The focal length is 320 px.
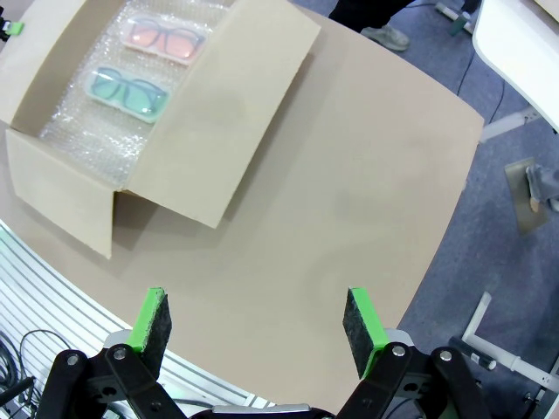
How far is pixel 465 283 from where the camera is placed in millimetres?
1392

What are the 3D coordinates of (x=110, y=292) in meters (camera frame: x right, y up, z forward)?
(-0.268, -0.121, 0.439)

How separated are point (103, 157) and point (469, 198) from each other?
1575 millimetres

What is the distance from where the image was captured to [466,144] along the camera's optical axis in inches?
18.63

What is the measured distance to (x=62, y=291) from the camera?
57.2cm

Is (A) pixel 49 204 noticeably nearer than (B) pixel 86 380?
No

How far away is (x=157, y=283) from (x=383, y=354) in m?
0.413

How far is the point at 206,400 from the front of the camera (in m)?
0.586

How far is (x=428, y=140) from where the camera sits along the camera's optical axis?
0.468 m

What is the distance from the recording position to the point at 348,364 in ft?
1.487

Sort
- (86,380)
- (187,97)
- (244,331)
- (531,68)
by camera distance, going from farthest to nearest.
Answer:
(531,68), (244,331), (187,97), (86,380)

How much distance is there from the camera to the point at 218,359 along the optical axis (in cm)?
44.5

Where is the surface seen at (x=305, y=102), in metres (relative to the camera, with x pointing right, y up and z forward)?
(0.038, 0.173, 0.459)

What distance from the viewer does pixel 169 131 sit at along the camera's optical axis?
0.359 m

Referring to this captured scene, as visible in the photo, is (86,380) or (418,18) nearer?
(86,380)

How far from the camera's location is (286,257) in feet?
1.481

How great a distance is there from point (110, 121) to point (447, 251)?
1486mm

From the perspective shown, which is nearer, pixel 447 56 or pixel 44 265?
pixel 44 265

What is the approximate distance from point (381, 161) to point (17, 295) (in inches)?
33.46

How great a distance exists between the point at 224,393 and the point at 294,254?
37.6 cm

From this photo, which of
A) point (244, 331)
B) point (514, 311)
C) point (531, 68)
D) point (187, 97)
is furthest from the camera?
point (514, 311)

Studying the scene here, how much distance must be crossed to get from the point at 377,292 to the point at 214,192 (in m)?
0.282

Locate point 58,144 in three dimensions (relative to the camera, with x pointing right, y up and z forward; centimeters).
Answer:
(-36.6, 11.8, 42.0)
